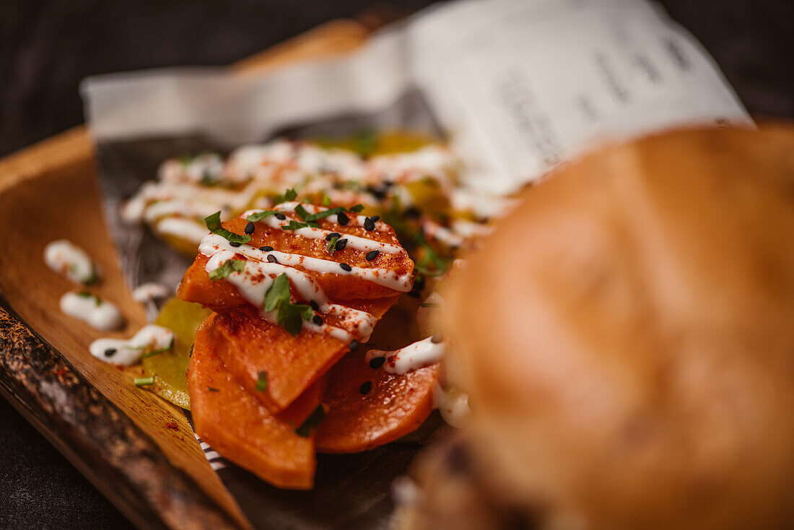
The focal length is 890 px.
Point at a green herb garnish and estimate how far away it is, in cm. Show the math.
Location: (286, 306)
Opposite edges: (273, 281), (299, 332)
Size in the image = √((299 - 273)² + (332 - 281)²) = 57 px
Actual size ≈ 1.2 cm
Distance = focal length × actual size / size in the image = 890 × 1.2 / 57 = 18.7 cm
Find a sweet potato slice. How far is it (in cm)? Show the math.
Location: (280, 353)
Opposite edges: (223, 361), (395, 300)
Size in the image = √((395 - 223)² + (361 - 300)²) = 182 px
Actual size ≈ 3.7 cm
Distance = focal length × actual size / size in the image = 890 × 3.7 / 182 = 18.1 cm
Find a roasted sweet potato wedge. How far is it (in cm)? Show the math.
Location: (312, 250)
Opposite edges: (188, 271), (410, 258)
Size in the image = √((410 - 188)² + (271 - 258)²) = 222 px
Actual size ≈ 4.9 cm
Distance = focal length × actual size / size in the image = 890 × 4.9 / 222 = 19.6 cm
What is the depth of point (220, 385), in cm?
18.8
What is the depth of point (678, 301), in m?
0.144
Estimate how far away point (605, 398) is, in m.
0.142
